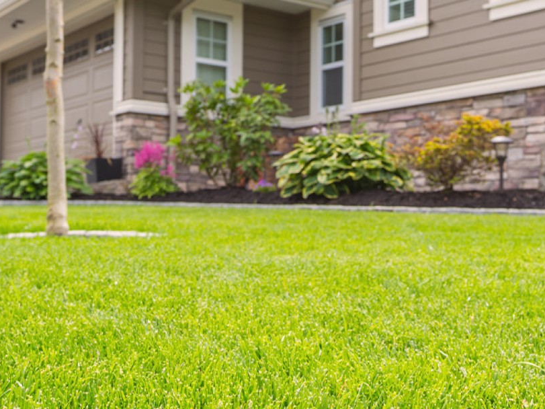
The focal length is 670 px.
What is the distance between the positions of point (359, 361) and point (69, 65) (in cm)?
1052

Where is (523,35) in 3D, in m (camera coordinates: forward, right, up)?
(7.20, 2.76, 1.85)

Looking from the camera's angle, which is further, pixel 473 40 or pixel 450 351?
pixel 473 40

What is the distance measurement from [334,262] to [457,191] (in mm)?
4549

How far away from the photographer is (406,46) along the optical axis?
27.7 feet

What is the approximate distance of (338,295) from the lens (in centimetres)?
197

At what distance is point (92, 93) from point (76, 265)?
8.18 m

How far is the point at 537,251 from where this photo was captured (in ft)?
9.84

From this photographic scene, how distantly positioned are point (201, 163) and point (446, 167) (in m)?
3.24

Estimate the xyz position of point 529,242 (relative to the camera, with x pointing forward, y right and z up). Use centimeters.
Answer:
(340, 134, -20)

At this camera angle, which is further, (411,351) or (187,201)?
(187,201)

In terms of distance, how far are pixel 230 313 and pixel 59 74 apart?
8.69ft

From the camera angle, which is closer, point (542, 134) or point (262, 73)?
point (542, 134)

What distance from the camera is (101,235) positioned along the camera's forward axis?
382cm

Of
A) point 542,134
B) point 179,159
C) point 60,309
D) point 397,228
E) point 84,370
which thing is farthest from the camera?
point 179,159

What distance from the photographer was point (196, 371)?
1.26m

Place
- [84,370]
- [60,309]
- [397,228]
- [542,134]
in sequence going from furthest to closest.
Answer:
[542,134] > [397,228] > [60,309] > [84,370]

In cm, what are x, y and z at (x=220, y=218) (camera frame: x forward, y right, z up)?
(507, -38, -11)

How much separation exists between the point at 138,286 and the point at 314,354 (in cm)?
90

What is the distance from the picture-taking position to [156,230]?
4127mm

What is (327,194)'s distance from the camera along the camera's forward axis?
6.96 m

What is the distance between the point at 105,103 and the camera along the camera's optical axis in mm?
9962

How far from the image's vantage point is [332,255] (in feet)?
9.29
